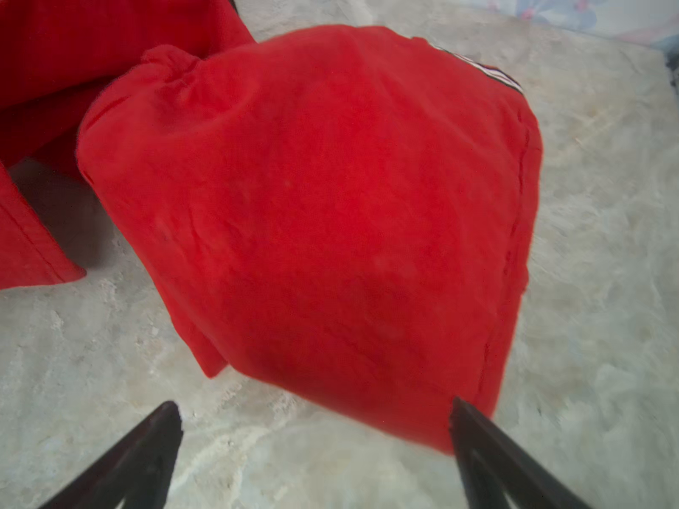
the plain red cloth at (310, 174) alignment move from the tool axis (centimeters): left 0.2, up 5.5
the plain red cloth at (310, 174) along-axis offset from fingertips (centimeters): 8.9
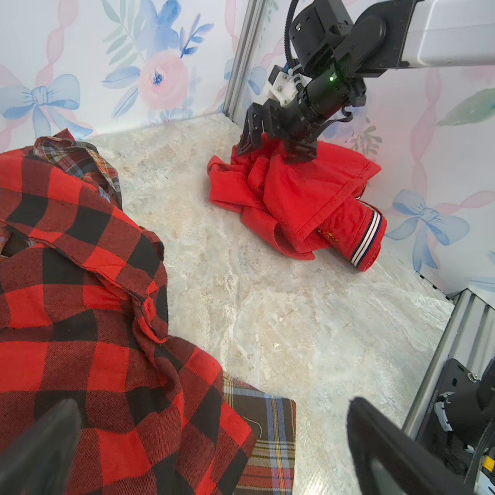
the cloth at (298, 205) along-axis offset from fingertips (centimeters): 40.2
